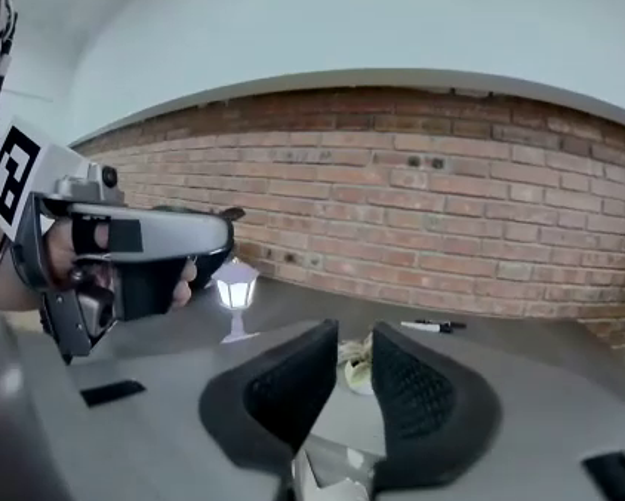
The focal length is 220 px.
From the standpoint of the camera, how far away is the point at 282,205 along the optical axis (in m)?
0.787

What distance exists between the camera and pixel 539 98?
13.19 inches

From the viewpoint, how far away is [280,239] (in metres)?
0.812

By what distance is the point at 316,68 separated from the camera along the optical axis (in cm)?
51.9

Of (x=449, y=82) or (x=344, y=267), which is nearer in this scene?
(x=449, y=82)

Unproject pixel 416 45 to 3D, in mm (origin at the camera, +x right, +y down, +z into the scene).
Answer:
(257, -535, 393)

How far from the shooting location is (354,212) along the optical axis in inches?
26.89

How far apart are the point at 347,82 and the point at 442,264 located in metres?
0.628

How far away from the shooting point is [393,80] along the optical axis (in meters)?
0.493

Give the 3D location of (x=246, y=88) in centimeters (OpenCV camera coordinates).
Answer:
(-25.6, -55.9, 66.7)

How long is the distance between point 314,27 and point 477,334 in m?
1.017

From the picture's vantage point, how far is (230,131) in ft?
2.757

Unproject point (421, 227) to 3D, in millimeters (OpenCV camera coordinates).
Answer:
(319, -62, 606)

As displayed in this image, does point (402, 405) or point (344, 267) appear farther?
point (344, 267)

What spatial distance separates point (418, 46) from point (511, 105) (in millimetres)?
343

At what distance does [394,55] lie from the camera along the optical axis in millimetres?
424

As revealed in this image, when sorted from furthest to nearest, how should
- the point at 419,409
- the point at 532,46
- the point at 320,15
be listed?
the point at 320,15 > the point at 532,46 > the point at 419,409

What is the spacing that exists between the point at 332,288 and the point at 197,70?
101.5 centimetres

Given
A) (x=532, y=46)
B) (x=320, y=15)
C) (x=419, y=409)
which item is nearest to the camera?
(x=419, y=409)

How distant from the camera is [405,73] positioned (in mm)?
445

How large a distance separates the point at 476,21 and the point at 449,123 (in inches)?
12.49

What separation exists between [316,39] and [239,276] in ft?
2.273
